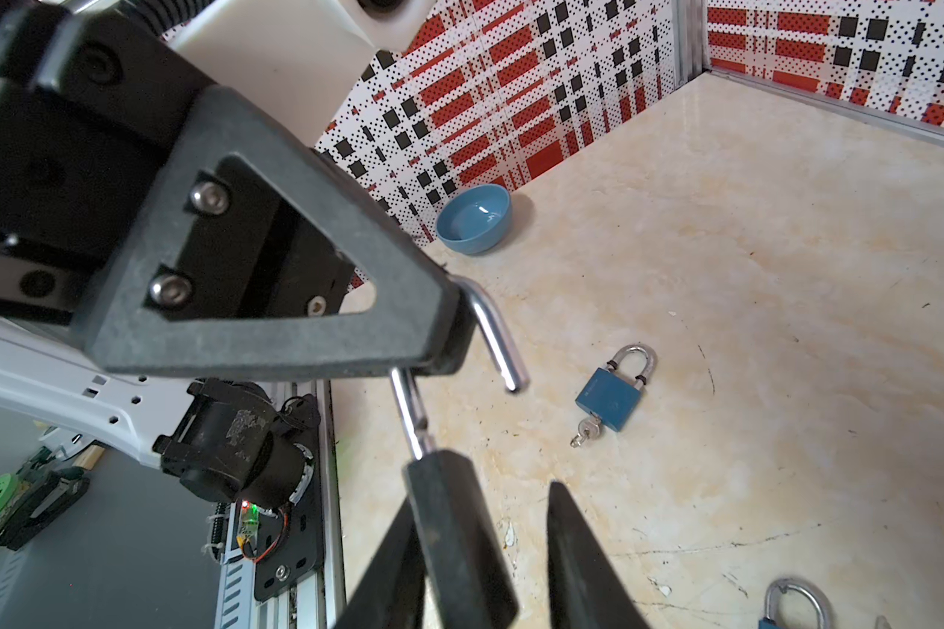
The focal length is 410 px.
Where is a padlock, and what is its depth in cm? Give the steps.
Location: (607, 399)
Opposite edges: (579, 445), (640, 344)
Apparent size = sqrt((640 - 579)^2 + (445 - 344)^2) = 118 px
Physical size ≈ 11.1 cm
Depth = focal length * physical size / apparent size = 410 * 11.1 / 118 = 38.6 cm
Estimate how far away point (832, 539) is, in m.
0.26
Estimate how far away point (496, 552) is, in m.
0.07
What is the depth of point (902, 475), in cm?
26.8
